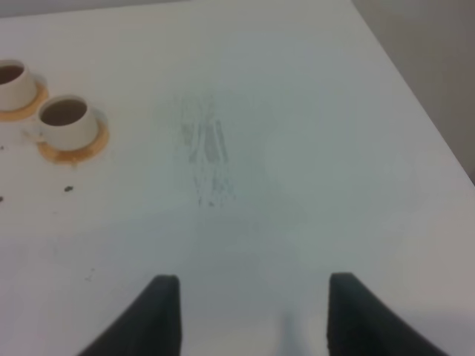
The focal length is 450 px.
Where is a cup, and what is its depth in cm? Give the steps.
Pixel: (18, 90)
Edge pixels: (18, 61), (18, 108)
Size in the image = 108 - 61 = 47 px
Actual size: about 5.6 cm
Distance = focal length * actual size / size in the image = 450 * 5.6 / 47 = 53.6 cm
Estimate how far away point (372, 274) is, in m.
0.393
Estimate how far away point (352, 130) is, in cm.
50.8
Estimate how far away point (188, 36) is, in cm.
63.1
